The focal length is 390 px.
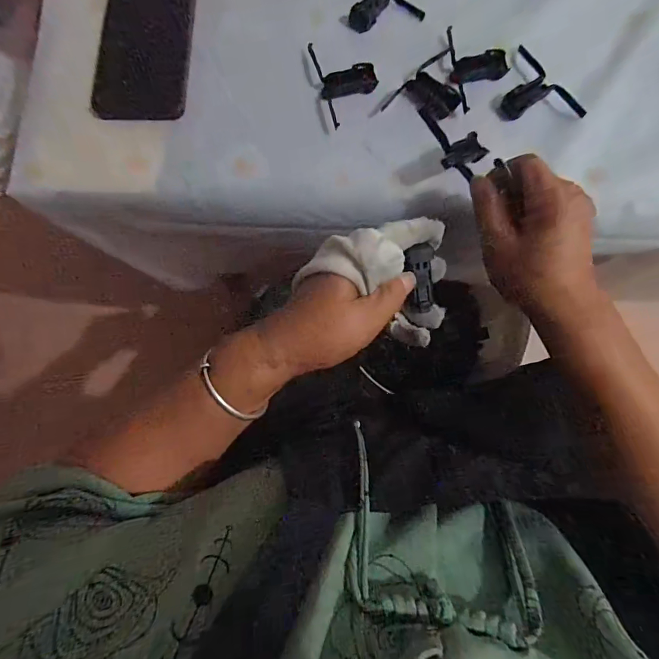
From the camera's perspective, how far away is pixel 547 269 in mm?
262

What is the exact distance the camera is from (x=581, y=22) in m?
0.362

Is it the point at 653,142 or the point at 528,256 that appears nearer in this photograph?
the point at 528,256

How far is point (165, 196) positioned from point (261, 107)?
11.5cm

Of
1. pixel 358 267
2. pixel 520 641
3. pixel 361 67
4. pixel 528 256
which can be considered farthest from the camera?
pixel 361 67

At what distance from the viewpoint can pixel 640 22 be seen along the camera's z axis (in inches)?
14.37

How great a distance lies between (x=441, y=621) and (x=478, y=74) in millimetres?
399

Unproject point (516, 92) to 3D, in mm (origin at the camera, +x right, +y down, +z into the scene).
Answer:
(162, -208, 344)

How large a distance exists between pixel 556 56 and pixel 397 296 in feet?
0.932

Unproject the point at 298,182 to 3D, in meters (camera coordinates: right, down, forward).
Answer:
(-0.027, -0.126, 0.329)

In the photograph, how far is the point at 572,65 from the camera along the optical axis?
0.350 meters

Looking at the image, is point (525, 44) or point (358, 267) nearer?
point (358, 267)

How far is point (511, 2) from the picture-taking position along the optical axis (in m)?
0.362

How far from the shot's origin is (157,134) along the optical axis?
1.063 feet

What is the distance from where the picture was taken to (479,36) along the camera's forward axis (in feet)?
1.145

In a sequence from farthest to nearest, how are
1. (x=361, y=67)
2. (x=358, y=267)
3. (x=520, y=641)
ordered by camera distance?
(x=361, y=67), (x=358, y=267), (x=520, y=641)

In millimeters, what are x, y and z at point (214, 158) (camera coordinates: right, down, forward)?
(-97, -143, 319)

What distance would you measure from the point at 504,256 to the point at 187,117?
0.283m

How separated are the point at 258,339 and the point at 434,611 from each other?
0.165 metres

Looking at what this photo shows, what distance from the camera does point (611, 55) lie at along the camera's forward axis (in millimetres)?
358

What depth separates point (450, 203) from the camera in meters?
0.328

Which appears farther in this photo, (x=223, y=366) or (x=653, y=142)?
(x=653, y=142)

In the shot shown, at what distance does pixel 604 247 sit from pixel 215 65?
382 millimetres
